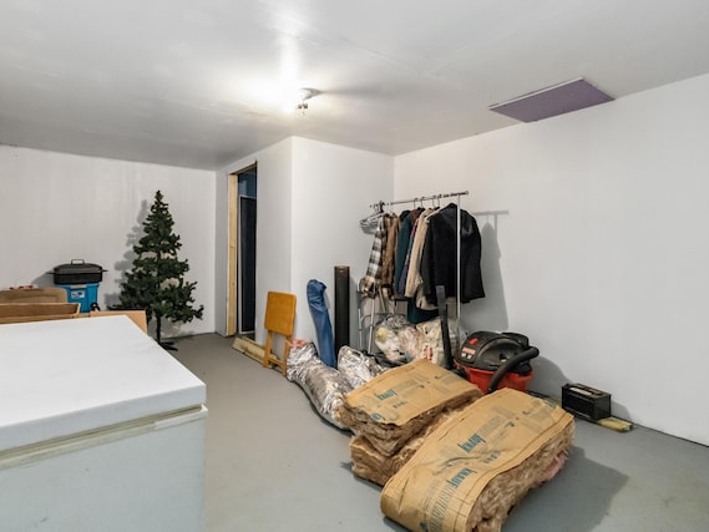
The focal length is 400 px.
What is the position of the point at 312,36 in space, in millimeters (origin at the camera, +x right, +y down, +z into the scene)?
(-216, -1157, 2004)

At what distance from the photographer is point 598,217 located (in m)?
3.04

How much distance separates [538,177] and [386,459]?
257 cm

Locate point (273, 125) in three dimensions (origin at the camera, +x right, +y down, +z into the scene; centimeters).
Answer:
(-73, -126, 354)

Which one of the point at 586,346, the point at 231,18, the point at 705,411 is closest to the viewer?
the point at 231,18

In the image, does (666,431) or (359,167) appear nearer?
(666,431)

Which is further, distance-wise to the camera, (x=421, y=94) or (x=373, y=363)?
(x=373, y=363)

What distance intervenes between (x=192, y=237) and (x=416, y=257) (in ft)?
10.9

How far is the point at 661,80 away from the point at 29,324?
3.60 meters

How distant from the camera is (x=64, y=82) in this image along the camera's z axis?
2540 millimetres

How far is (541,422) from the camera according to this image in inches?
84.5

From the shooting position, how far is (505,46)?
215cm

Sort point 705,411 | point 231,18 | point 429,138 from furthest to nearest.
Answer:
point 429,138 → point 705,411 → point 231,18

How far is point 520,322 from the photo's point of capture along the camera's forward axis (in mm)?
3527

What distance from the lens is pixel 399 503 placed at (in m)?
1.73

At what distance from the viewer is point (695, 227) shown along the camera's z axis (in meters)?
2.60

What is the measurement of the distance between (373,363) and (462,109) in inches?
88.7

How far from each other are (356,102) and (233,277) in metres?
3.11

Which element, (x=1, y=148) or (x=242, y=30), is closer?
(x=242, y=30)

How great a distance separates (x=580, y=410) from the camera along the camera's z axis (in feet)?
9.59

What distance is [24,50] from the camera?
6.91 ft

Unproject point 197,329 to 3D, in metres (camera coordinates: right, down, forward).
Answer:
(-2.17, 0.88, 5.42)

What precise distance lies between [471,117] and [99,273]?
13.5ft
